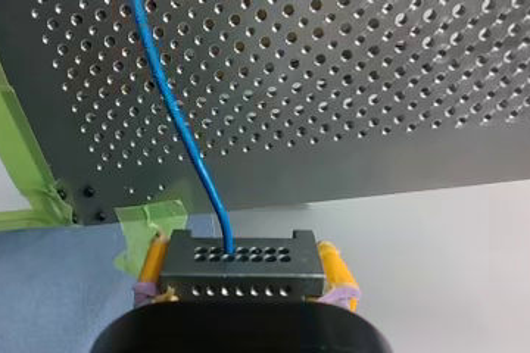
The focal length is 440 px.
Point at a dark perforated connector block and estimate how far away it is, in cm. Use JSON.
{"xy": [243, 277], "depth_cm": 10.9}
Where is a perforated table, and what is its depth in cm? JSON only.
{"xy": [365, 88], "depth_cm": 35.9}
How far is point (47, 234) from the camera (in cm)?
57.5
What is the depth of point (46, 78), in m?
0.37
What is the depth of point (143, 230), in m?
0.46
